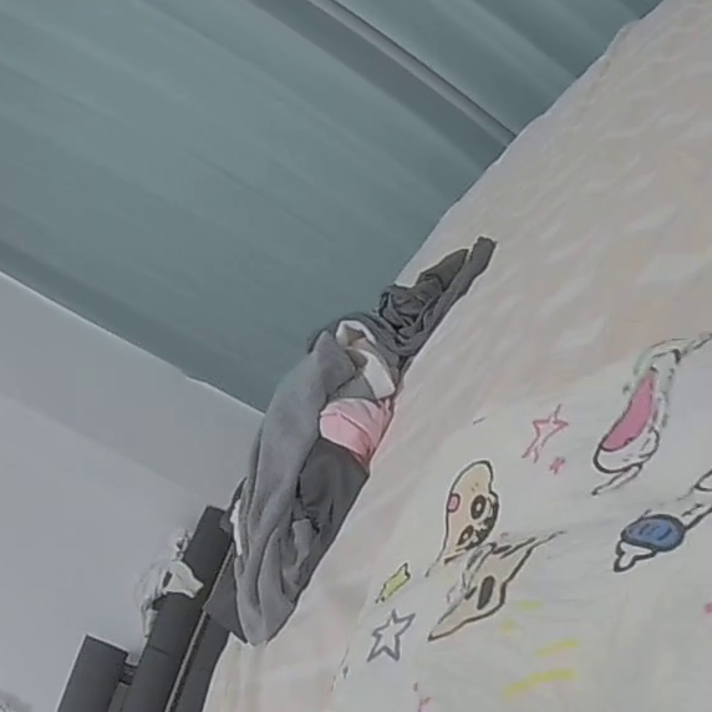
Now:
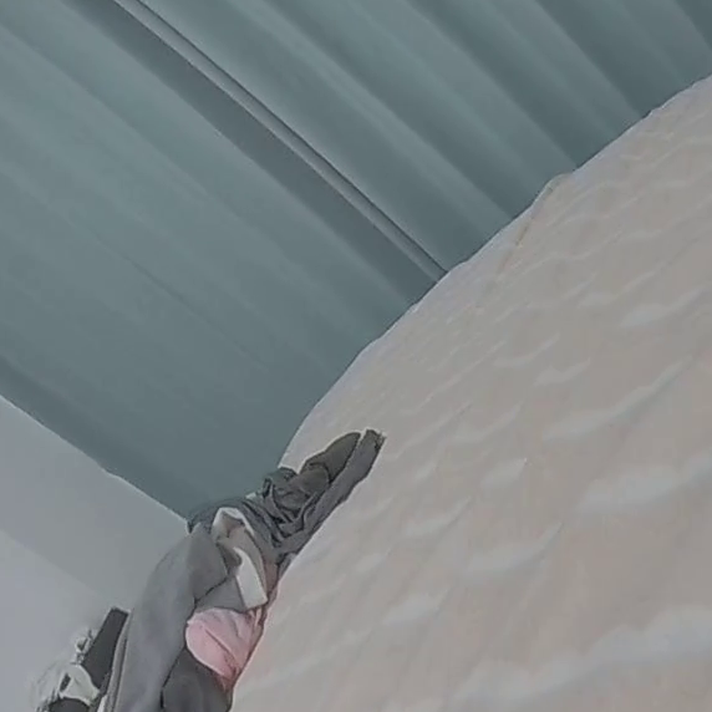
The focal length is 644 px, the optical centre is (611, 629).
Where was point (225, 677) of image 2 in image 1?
[362, 453]
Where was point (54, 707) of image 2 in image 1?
[157, 604]
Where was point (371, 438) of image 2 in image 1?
[483, 244]
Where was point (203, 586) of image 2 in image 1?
[334, 383]
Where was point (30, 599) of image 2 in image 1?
[127, 503]
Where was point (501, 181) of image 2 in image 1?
[565, 43]
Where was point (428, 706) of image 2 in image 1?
[603, 319]
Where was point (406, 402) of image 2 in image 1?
[515, 208]
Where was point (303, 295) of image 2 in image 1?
[377, 174]
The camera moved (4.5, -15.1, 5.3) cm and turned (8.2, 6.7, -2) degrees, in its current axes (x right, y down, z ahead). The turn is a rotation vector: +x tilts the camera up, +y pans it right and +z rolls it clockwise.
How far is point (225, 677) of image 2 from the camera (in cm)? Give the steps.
In image 1: (362, 453)
Lens distortion: too large to triangulate
Depth by eye ≈ 57.8 cm
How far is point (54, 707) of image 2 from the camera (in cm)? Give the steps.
In image 1: (157, 604)
Lens distortion: too large to triangulate
Depth by eye ≈ 186.3 cm
